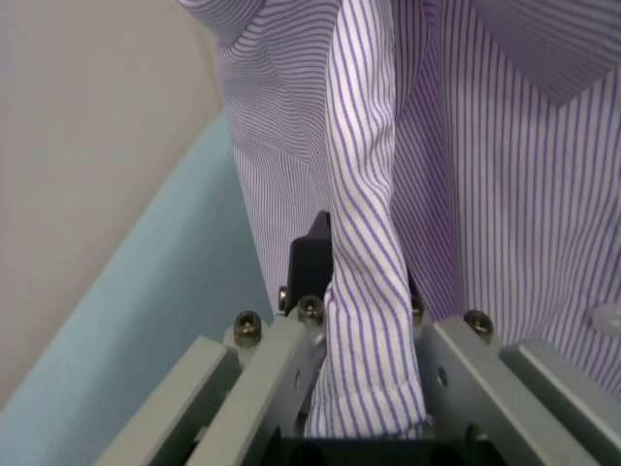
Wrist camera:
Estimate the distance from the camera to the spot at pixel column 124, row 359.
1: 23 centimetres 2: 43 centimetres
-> 2: 43 centimetres
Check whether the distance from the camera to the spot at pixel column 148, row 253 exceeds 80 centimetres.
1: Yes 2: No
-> 2: No
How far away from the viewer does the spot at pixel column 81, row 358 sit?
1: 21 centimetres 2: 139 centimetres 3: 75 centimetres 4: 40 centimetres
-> 4: 40 centimetres
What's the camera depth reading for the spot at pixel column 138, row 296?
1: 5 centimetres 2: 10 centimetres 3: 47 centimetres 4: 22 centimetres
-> 3: 47 centimetres
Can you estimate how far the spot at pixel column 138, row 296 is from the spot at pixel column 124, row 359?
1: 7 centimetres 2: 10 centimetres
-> 1: 7 centimetres
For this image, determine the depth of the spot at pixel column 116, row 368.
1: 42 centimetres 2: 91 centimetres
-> 1: 42 centimetres
